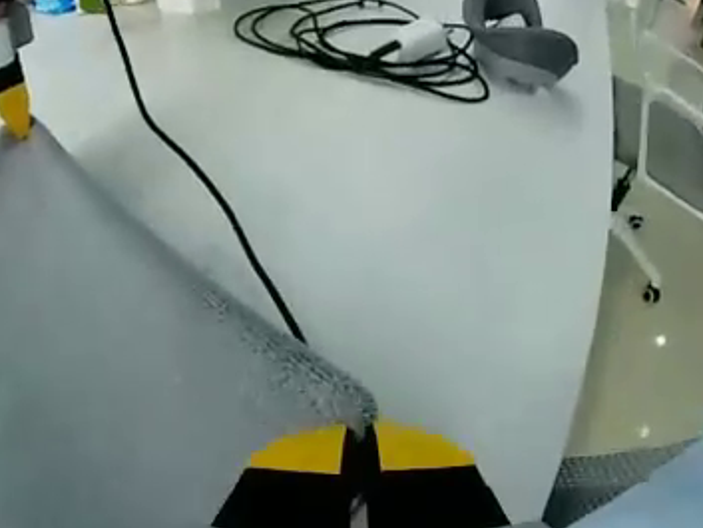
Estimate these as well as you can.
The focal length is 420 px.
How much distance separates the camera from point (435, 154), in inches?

Estimated at 12.5 in.

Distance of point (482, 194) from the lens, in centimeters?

It's about 29.4 cm away.

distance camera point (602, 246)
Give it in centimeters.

Looks like 27.2 cm.

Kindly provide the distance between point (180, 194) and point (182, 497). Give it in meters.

Just about 0.210 m.

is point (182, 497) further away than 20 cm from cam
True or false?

False.

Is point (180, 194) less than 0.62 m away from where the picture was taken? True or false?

True.

